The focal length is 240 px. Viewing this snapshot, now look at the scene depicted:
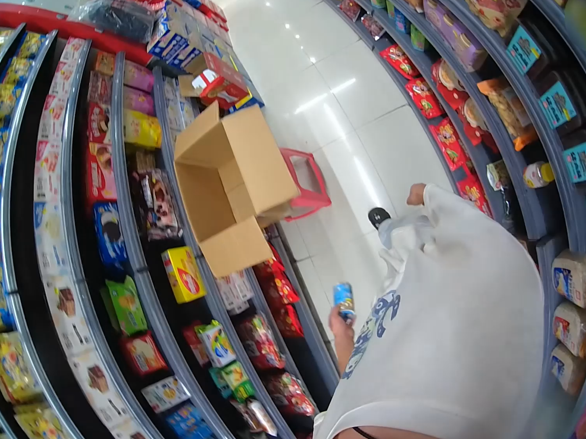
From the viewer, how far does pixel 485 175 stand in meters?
0.72

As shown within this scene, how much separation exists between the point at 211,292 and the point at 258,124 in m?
0.69

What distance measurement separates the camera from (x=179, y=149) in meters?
0.93

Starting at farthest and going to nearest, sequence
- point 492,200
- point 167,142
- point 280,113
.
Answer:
point 280,113, point 167,142, point 492,200

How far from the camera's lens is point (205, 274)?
94.3 centimetres

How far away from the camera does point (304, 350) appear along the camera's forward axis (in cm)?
143.1

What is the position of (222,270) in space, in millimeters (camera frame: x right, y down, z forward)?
(-270, 197, 882)

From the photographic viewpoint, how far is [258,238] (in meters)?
0.78

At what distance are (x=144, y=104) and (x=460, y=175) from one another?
171.9cm

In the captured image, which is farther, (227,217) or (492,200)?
(227,217)

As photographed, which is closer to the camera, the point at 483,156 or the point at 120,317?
the point at 120,317

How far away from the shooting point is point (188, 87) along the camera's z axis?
50.86 inches

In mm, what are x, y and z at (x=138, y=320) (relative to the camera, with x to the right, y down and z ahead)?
(-534, 352, 656)

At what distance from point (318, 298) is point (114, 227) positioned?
1.26 m

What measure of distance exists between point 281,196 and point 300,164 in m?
0.80

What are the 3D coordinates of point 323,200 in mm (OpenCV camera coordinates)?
(179, -114, 1406)

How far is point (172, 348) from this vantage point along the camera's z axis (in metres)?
0.65

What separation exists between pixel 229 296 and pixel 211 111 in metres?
0.81

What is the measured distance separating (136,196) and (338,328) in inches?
35.55

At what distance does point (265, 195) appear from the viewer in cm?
78.9

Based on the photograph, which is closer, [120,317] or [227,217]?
[120,317]

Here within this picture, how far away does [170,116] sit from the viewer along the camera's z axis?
3.874 feet

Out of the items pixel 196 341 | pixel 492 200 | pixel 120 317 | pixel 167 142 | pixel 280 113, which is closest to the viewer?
pixel 120 317
